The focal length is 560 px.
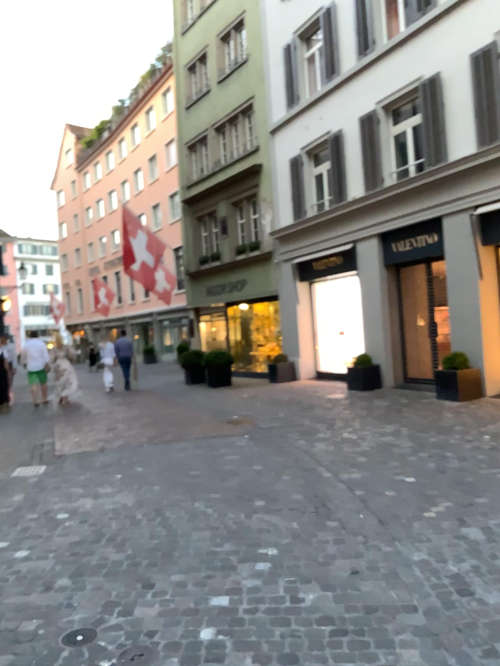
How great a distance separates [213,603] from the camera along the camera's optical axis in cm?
278

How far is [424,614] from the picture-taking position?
259 cm

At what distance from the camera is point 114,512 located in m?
4.27

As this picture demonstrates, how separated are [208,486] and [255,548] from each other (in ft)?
4.84

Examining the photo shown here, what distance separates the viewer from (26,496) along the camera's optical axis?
4.78m

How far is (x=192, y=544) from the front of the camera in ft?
11.7

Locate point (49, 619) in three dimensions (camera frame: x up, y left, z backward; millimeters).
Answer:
(-1429, 970, -2734)

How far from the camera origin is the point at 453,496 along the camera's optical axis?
13.8 feet

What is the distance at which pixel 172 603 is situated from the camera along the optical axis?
2.81m

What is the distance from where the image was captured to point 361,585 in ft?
9.51

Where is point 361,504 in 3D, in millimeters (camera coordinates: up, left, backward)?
(-1329, -839, -4168)

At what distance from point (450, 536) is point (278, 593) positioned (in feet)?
4.12

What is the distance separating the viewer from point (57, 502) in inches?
181

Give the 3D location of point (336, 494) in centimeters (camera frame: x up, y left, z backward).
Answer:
(-134, -69, -446)
